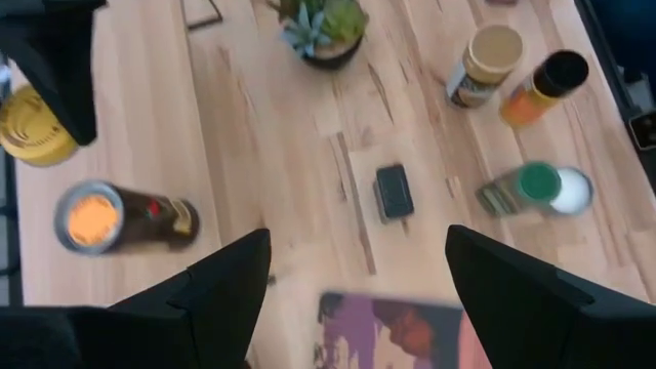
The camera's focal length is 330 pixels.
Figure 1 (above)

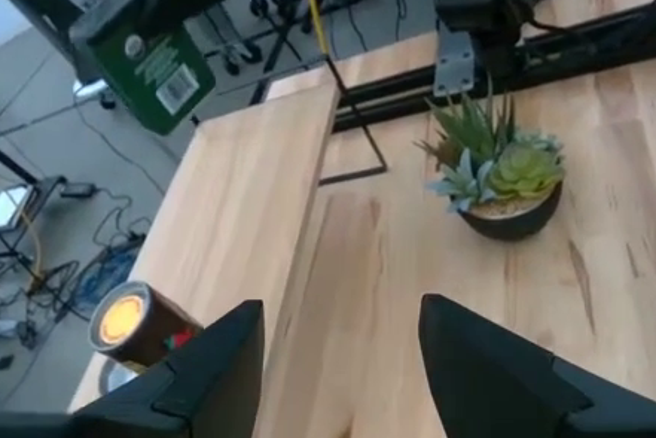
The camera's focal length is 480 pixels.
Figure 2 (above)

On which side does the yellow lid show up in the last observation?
left
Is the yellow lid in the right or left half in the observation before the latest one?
left
